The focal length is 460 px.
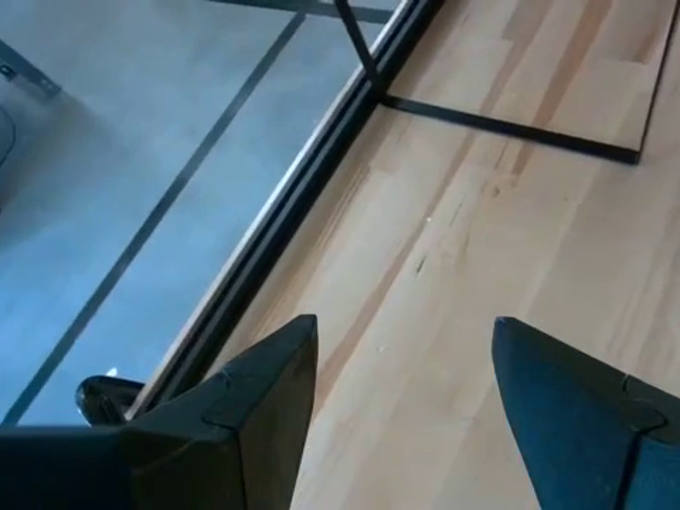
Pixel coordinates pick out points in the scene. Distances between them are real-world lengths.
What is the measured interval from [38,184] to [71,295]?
0.760 metres

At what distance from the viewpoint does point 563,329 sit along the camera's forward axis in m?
0.254

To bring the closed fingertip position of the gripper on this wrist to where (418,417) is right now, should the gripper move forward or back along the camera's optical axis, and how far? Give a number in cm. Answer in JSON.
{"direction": "forward", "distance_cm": 15.9}

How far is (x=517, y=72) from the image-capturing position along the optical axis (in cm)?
34.4

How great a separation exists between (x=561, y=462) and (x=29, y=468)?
0.243 feet

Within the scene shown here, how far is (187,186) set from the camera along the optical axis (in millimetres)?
1815

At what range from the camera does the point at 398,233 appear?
0.327 meters

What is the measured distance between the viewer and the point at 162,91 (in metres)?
2.174

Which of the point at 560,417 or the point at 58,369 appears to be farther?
the point at 58,369

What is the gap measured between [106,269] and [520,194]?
1799 millimetres

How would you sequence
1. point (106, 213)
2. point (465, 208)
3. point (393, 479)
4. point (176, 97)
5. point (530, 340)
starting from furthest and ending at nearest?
point (176, 97)
point (106, 213)
point (465, 208)
point (393, 479)
point (530, 340)

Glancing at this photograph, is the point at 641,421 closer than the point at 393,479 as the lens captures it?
Yes

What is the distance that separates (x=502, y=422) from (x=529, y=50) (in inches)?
11.00

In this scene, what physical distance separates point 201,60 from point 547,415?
237.0 cm

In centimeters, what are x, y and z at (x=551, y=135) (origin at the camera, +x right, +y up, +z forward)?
(14.8, 8.3, 30.9)

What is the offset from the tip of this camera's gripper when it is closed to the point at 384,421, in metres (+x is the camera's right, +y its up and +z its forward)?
(0.009, -0.080, 0.166)

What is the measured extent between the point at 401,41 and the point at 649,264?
26.4cm

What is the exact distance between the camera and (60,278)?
6.190 ft

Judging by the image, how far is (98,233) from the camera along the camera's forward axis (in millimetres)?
1910

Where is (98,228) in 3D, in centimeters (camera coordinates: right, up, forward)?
(-97.3, 10.6, 192.4)

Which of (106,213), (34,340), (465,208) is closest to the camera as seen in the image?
(465,208)

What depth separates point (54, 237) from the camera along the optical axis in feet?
6.637

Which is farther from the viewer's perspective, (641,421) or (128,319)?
(128,319)

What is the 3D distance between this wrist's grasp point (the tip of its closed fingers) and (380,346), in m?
0.192

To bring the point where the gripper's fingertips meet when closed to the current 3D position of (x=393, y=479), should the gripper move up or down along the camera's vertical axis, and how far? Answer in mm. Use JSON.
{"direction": "down", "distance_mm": 108}

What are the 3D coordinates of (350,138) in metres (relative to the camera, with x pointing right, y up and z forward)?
(0.010, 0.096, 0.380)

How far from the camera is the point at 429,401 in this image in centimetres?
26.9
